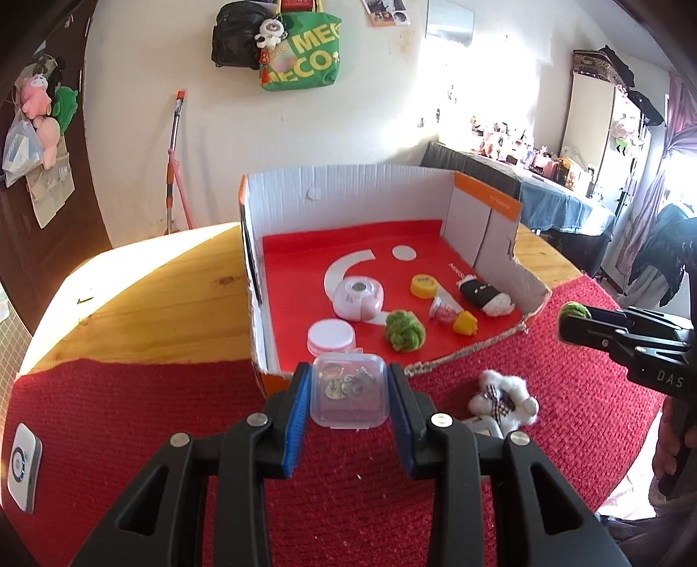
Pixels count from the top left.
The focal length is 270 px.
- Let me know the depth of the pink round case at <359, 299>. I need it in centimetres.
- 23.4 cm
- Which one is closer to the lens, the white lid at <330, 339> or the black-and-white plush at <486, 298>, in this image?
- the white lid
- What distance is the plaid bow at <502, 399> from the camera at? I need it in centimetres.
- 17.5 cm
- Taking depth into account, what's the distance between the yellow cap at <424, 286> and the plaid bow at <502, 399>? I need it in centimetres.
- 14.3 cm
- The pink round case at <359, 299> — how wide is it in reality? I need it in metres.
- 0.048 m
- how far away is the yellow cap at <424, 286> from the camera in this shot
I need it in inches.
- 10.8 in
